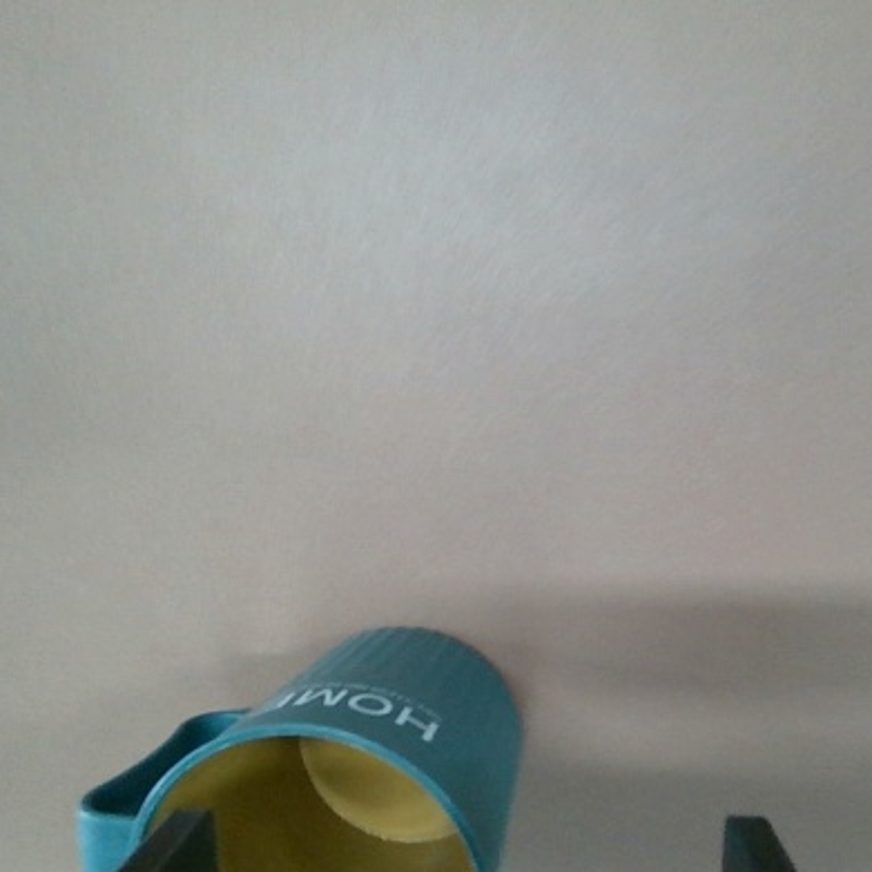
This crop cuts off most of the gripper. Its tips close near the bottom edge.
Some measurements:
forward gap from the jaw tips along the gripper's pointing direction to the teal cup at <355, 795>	12 centimeters
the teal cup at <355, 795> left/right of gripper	Left
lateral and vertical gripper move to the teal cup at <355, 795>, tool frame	5 centimeters left and 5 centimeters down
